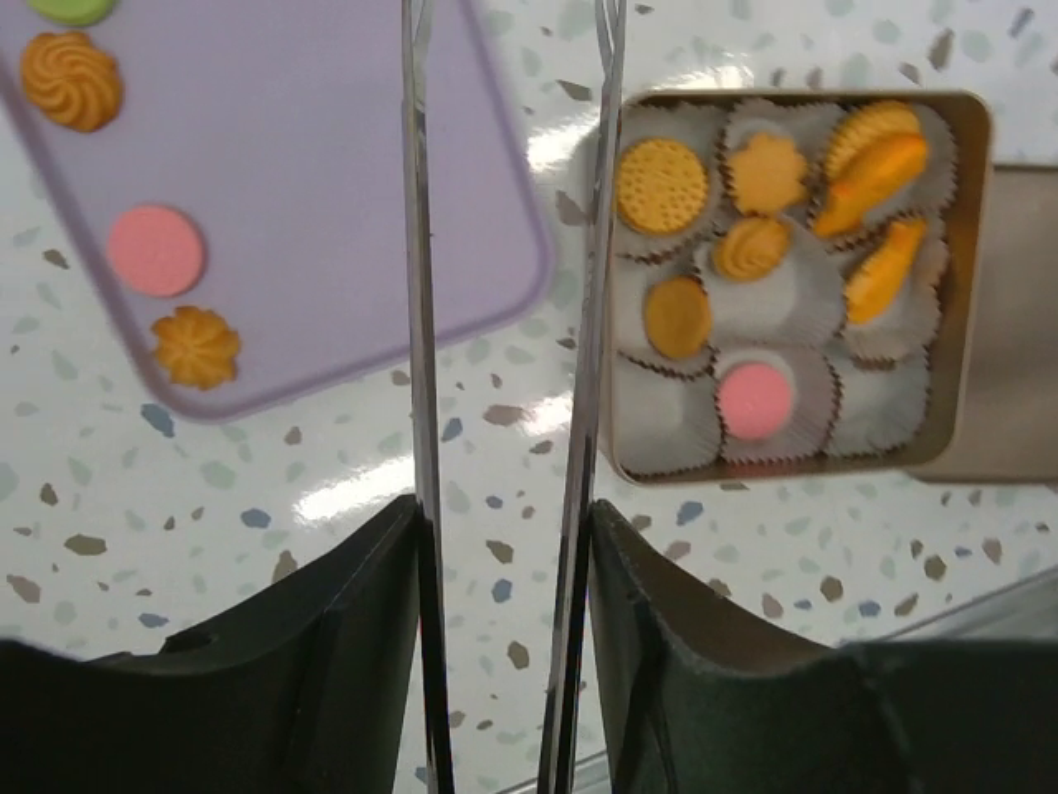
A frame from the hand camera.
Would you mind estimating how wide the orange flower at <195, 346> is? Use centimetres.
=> 3.9
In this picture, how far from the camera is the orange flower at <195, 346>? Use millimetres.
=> 320
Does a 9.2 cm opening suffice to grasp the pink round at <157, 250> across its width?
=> Yes
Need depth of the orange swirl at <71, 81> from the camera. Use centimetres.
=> 28.7
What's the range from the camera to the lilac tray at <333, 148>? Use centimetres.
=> 31.7
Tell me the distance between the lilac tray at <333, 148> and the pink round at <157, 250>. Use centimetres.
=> 10.0
